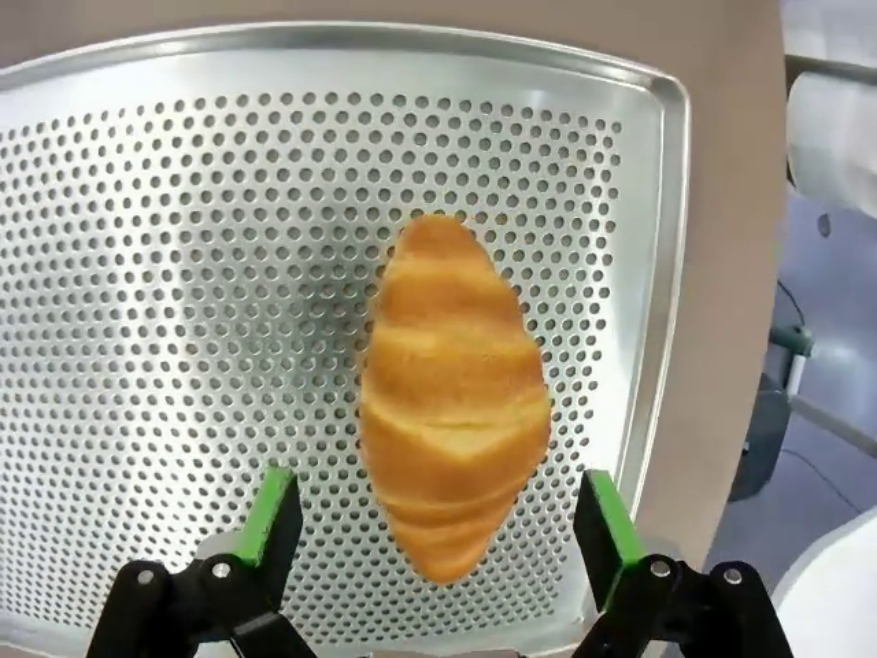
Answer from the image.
The estimated width of the croissant is 6.5 cm.
Going straight from the croissant at (452, 399) to the tray at (178, 206) covers 11.9 cm.
The distance from the camera to the tray is 15.9 cm.
